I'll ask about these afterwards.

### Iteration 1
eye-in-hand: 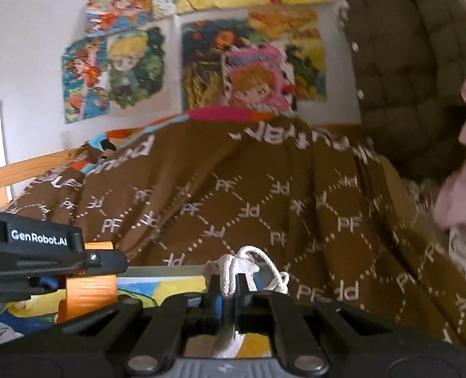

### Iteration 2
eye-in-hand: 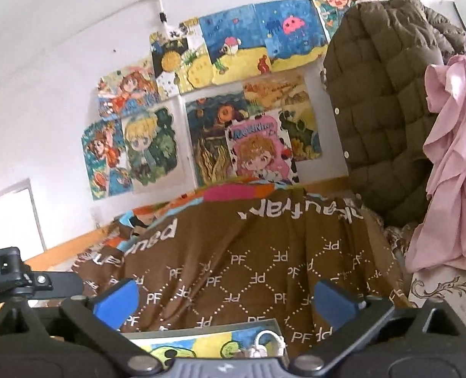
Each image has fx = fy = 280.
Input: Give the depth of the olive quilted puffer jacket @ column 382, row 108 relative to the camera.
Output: Approximately 66.4 cm.
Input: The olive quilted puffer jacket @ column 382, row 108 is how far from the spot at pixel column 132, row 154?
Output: About 105.0 cm.
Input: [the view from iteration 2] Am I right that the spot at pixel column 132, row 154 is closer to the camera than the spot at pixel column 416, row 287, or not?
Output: No.
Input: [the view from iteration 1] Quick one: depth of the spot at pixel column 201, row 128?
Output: About 62.6 cm.
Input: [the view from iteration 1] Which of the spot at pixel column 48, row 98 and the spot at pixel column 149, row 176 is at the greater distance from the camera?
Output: Looks like the spot at pixel column 48, row 98.
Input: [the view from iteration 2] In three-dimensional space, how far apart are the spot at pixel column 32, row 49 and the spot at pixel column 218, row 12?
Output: Somewhere around 124.4 cm.
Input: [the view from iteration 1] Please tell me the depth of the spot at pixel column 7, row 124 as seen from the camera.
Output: Around 114.2 cm.
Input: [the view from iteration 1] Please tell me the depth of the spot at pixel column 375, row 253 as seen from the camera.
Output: Depth: 32.6 cm.
